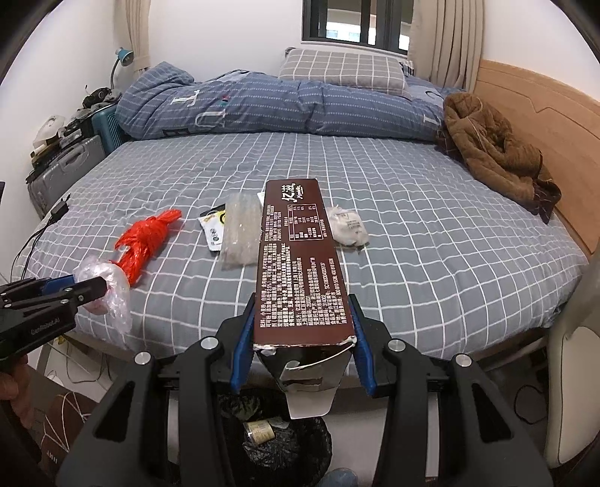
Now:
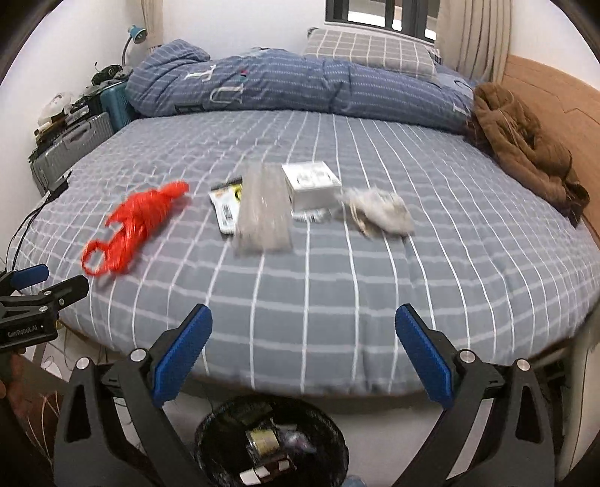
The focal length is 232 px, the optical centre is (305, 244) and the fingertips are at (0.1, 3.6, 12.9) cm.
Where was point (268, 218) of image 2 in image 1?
[246, 239]
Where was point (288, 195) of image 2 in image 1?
[262, 219]
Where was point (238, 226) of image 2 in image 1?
[223, 246]
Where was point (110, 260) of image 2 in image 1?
[121, 275]
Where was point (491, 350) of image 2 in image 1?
[441, 340]
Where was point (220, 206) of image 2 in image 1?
[208, 229]
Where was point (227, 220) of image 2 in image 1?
[214, 240]
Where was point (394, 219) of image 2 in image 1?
[348, 234]
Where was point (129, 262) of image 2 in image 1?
[137, 277]
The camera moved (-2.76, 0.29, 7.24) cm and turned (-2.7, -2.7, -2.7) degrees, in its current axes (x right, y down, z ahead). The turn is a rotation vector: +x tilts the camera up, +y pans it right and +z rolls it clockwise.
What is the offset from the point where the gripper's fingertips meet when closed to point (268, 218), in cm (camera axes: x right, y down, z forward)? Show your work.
In image 1: (246, 239)
Lens distortion: too large to triangulate
Depth by eye ≈ 24.8 cm
Right of the camera = (x − centre x) × depth / focal length = (268 − 305) × 24.8 / 232 = -4.0 cm
Down from the camera = (y − centre y) × depth / focal length = (218 − 244) × 24.8 / 232 = -2.8 cm
From the fingertips = (right, down, depth) − fingertips = (-4.0, -2.8, 24.8) − (0.1, 3.6, 12.9) = (-4.1, -6.4, 11.9) cm
Between the fingers? no
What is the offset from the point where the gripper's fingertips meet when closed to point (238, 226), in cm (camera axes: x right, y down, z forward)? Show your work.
In image 1: (223, 246)
Lens distortion: small
With the camera's turn undone = (223, 246) rotated by (2.7, 2.7, 2.7) degrees = (235, 232)
Parallax in y = 232 − 226 = 6 px, too small to triangulate
Depth by eye ≈ 25.1 cm
Right of the camera ≈ -7.5 cm
Down from the camera ≈ -2.0 cm
From the fingertips = (right, down, depth) − fingertips = (-7.5, -2.0, 25.1) − (0.1, 3.6, 12.9) = (-7.6, -5.6, 12.2) cm
Between the fingers? no
